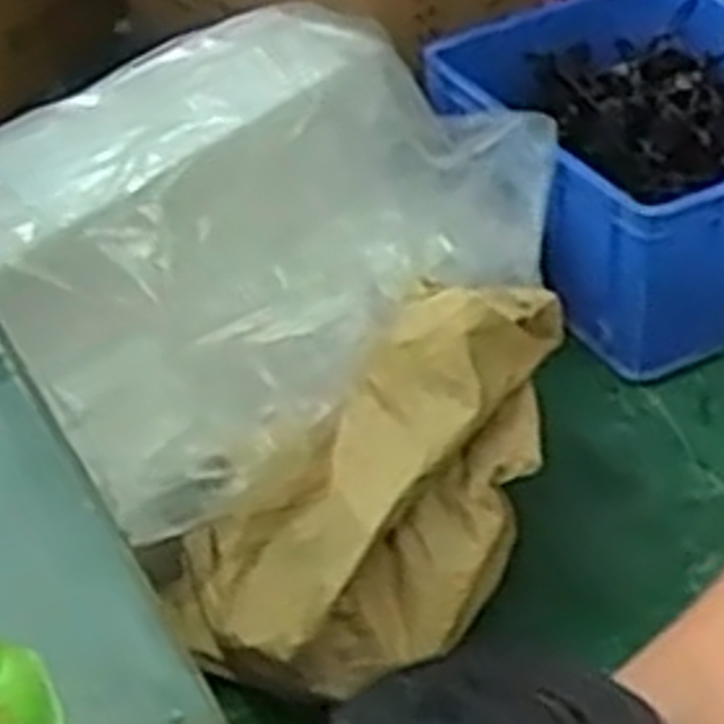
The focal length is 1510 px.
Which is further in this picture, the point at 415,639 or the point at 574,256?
the point at 574,256

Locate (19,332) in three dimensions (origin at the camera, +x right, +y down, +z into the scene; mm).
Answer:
(-430, -38, 1878)

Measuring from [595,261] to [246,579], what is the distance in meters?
0.689

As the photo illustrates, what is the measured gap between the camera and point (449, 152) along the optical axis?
2163 millimetres

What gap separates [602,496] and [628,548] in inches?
3.00

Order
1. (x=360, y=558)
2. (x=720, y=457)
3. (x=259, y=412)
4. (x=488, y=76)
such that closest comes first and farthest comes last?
(x=360, y=558)
(x=259, y=412)
(x=720, y=457)
(x=488, y=76)

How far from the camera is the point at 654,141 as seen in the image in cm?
222.6

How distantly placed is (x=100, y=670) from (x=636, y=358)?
1303 mm

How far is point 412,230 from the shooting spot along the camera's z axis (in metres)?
1.965

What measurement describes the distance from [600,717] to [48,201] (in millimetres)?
1722

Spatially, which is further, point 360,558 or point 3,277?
point 3,277

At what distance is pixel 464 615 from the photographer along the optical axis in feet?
5.570

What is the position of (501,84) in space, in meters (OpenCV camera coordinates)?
(0.214, -0.428, 2.357)

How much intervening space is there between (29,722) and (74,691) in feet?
0.346

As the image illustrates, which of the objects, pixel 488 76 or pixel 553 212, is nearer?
pixel 553 212

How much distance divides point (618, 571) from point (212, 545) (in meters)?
0.523

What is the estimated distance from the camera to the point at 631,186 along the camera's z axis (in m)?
2.170

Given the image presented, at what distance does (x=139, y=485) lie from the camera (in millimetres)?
1743

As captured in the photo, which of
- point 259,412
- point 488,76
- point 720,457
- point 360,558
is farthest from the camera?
point 488,76

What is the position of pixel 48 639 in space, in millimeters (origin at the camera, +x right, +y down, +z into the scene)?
(-190, 168, 908)

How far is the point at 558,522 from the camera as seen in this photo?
1897 mm

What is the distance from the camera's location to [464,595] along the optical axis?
1.672 metres

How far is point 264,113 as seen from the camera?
206.5 cm
